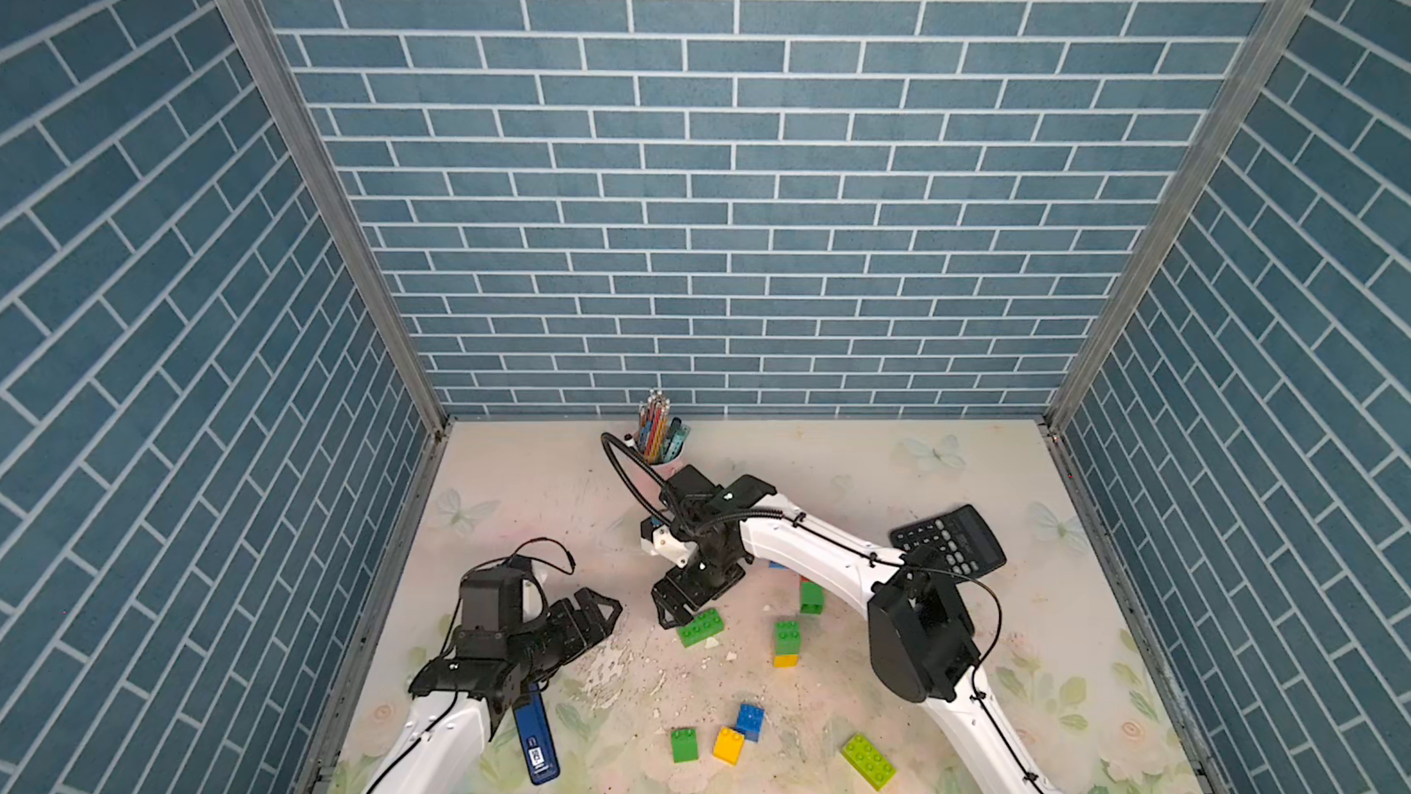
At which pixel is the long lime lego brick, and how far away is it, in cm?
(864, 754), 83.6 cm
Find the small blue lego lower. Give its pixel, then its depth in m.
(750, 719), 0.838 m
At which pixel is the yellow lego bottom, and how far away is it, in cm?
(728, 745), 83.7 cm
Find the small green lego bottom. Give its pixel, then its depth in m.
(684, 739), 0.838 m
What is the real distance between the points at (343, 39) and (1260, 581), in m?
1.30
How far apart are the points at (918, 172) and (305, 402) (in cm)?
89.7
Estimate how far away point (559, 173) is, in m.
0.91
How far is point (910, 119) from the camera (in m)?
0.85
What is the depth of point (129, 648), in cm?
61.6
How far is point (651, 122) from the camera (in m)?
0.86
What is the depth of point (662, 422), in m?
1.01
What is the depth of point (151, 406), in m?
0.64
